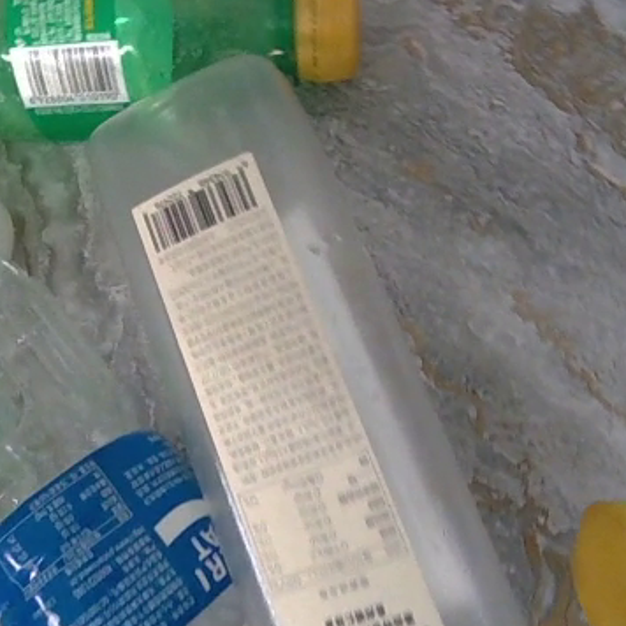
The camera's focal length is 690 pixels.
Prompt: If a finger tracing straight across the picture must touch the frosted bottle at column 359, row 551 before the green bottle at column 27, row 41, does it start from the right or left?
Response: right

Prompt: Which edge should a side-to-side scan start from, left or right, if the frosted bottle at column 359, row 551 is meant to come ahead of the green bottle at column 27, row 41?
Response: right

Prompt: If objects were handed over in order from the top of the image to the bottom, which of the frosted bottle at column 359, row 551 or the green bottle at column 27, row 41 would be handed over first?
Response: the green bottle

